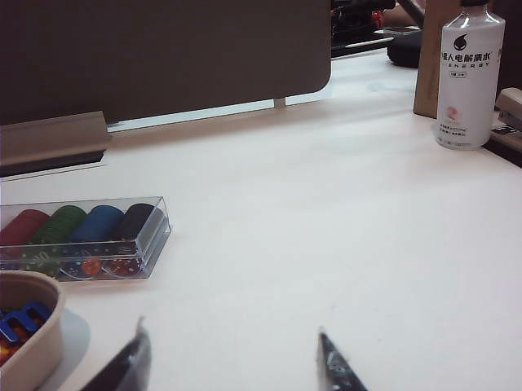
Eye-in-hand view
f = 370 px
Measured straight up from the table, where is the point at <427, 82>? around 2.1 in
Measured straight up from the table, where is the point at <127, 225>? around 1.5 in
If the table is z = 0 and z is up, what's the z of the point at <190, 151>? around 0.0 in
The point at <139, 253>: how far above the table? around 1.1 in
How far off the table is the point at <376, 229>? around 0.0 in
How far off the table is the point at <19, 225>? around 1.5 in
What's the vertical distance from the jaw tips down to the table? around 5.7 in
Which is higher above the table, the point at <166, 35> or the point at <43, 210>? the point at <166, 35>
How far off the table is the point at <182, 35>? around 6.0 in
